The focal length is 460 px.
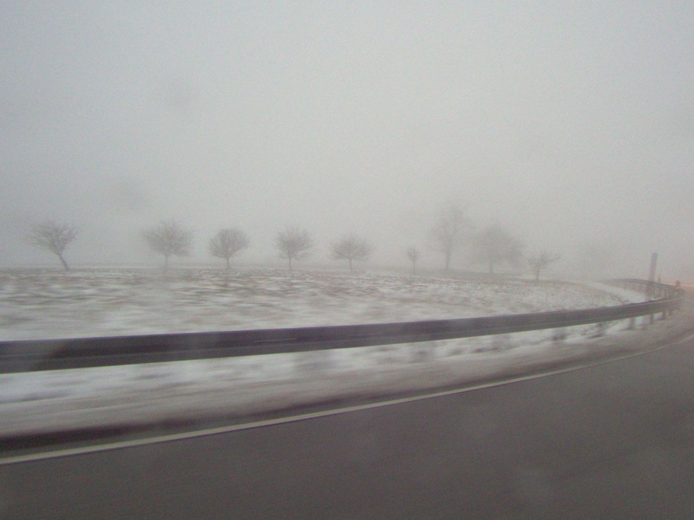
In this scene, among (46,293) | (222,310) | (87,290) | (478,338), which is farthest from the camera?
(87,290)

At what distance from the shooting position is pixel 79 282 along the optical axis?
2082cm

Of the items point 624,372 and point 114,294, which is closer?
point 624,372

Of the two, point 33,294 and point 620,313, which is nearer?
point 620,313

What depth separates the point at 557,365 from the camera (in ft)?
24.6

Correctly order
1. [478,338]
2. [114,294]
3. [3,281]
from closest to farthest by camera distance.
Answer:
1. [478,338]
2. [114,294]
3. [3,281]

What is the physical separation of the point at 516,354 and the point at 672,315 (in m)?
10.6

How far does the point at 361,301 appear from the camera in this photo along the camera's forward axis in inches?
700

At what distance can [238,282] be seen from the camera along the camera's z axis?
2456 centimetres

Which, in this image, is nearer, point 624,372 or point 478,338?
point 624,372

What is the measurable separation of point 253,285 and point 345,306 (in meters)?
8.40

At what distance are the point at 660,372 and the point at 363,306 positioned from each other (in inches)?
400

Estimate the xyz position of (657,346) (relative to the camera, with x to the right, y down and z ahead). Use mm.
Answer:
(6550, 1756, 9341)

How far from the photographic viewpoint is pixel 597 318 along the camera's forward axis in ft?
32.1

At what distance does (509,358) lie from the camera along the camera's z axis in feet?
24.5

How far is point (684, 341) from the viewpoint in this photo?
10177 mm

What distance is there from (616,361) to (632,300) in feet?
17.0

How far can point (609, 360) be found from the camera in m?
7.97

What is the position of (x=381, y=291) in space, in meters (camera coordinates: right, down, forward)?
(1.84, 1.61, 23.94)

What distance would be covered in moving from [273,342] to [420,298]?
49.2ft

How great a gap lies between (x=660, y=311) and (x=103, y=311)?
1686 centimetres

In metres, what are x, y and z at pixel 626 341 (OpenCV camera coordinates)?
(5.99, 1.68, 9.53)

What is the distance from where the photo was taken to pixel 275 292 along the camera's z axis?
19930mm
